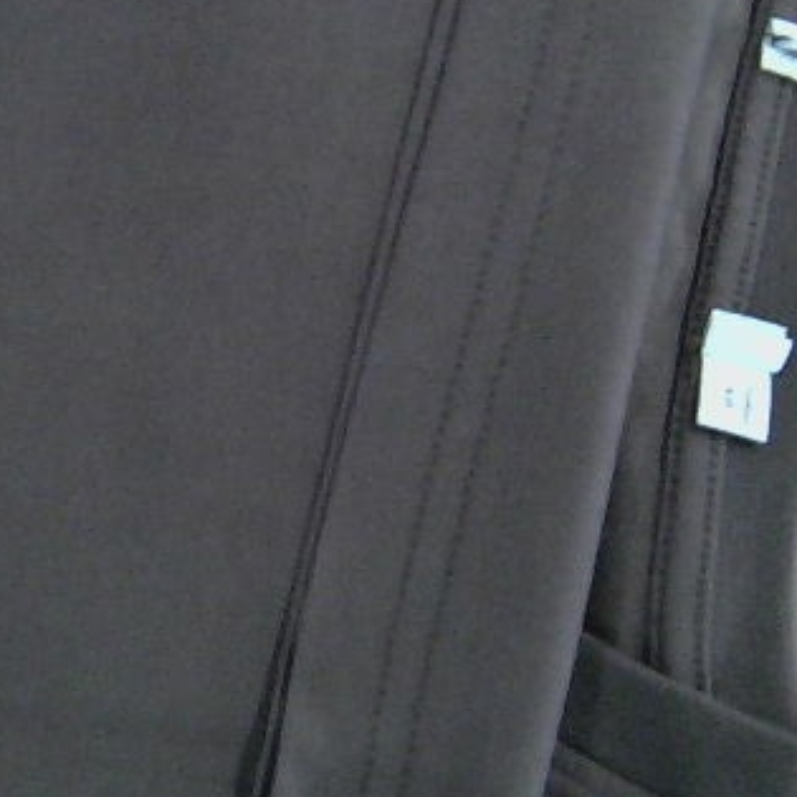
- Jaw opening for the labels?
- 1.2 cm.
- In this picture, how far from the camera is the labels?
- 18.3 cm.
